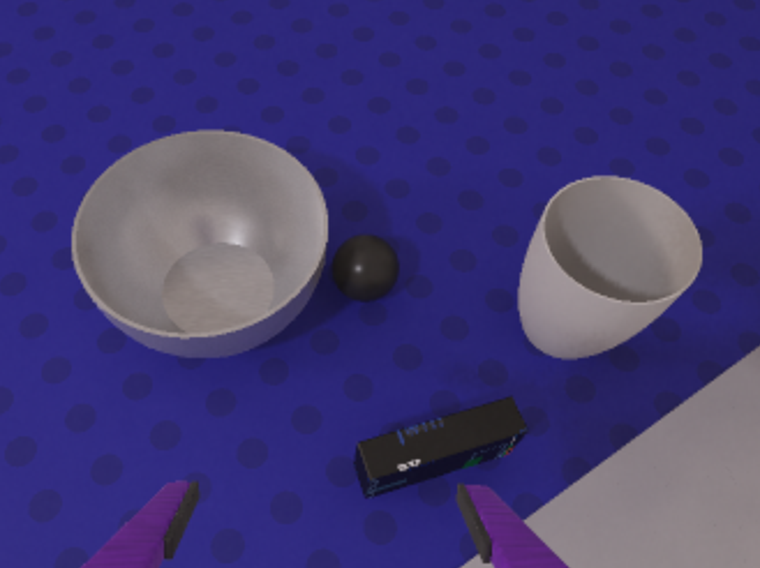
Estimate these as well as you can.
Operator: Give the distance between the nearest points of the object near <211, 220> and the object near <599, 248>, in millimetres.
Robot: Approx. 104 millimeters.
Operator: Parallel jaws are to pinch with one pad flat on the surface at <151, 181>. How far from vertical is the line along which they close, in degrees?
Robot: Approx. 77°.
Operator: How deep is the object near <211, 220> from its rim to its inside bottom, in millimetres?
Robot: Approx. 64 millimeters.
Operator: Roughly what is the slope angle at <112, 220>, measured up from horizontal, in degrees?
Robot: Approx. 75°.
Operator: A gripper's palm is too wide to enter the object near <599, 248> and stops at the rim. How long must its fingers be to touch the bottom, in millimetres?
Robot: Approx. 84 millimeters.
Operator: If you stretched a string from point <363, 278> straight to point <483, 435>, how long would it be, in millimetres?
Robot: Approx. 109 millimeters.
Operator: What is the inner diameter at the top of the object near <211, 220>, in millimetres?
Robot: Approx. 128 millimeters.
